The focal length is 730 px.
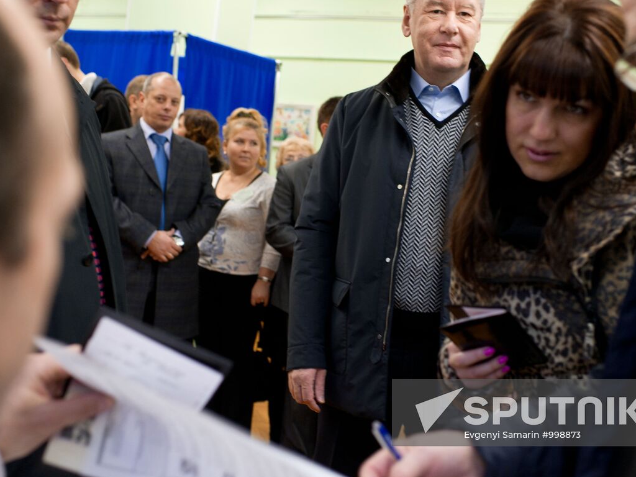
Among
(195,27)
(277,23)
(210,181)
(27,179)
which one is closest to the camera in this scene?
(27,179)

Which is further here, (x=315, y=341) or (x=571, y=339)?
(x=315, y=341)

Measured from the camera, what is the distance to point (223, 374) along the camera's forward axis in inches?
32.7

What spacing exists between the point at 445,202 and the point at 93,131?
969mm

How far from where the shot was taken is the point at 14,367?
1.98ft

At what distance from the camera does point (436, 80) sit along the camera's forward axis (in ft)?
7.29

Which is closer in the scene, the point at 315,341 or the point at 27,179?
the point at 27,179

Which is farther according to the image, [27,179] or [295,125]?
[295,125]

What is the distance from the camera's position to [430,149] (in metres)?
2.10

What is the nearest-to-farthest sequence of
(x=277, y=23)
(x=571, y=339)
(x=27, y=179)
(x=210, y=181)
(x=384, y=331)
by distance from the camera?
1. (x=27, y=179)
2. (x=571, y=339)
3. (x=384, y=331)
4. (x=210, y=181)
5. (x=277, y=23)

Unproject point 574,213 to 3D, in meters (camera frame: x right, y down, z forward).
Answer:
(0.50, -0.05, 1.39)

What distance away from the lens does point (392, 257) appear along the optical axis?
2.05 meters

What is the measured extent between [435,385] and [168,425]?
131cm

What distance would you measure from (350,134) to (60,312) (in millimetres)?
1050

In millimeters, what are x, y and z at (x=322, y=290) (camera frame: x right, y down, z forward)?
(13, 159, 2243)

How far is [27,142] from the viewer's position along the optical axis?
0.54 m

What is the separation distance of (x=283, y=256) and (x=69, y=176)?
3.25 meters

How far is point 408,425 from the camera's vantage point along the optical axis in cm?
204

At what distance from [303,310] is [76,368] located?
4.69 ft

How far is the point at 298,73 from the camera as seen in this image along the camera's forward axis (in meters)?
10.8

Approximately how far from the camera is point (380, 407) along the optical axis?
2072mm

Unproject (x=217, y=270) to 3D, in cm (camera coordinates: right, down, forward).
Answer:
(-56, 18, 410)

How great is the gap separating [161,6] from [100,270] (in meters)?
6.97
